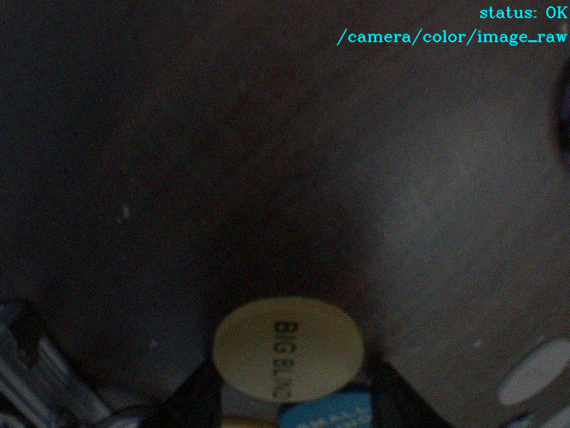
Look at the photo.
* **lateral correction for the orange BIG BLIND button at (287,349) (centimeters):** 0.3 left
